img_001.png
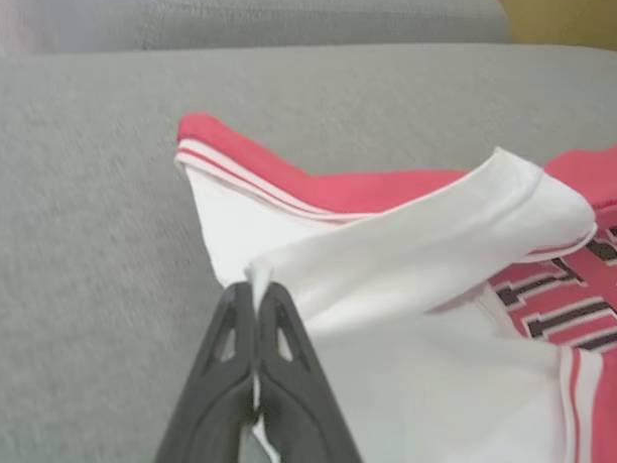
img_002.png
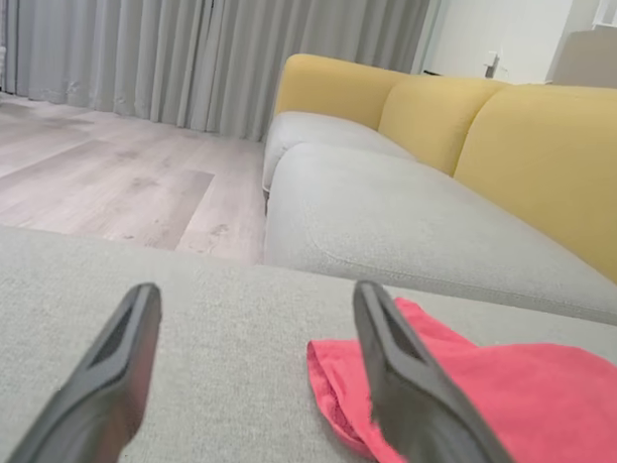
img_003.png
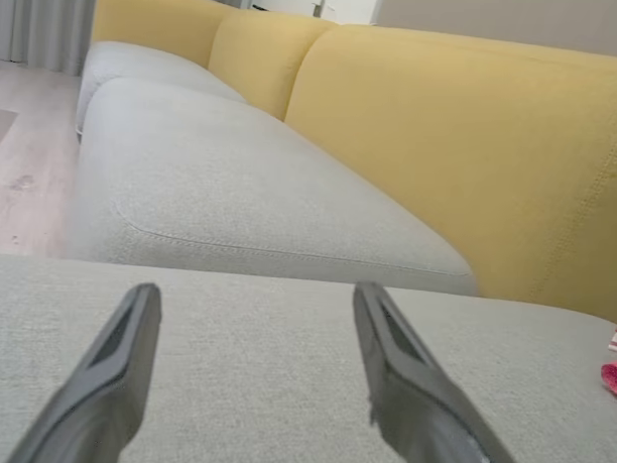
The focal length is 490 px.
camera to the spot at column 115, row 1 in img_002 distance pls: I'd estimate 341.7 cm.
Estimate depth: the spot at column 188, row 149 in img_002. It's roughly 288.7 cm from the lens.
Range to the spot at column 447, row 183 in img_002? Roughly 135.6 cm from the viewpoint.
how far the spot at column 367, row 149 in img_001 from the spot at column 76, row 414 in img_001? Looks like 20.6 cm.
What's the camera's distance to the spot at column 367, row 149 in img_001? 28.9 cm from the camera.
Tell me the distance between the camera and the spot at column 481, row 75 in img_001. Roughly 41.9 cm.
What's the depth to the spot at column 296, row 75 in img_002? 285.0 cm.
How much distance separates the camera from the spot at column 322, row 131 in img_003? Close to 137.4 cm.
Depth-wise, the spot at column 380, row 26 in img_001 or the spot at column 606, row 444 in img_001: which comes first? That's the spot at column 606, row 444 in img_001.
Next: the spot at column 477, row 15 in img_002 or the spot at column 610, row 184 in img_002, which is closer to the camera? The spot at column 610, row 184 in img_002 is nearer the lens.
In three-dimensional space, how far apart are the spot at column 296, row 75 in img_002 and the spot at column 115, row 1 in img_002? I'd say 159.8 cm.
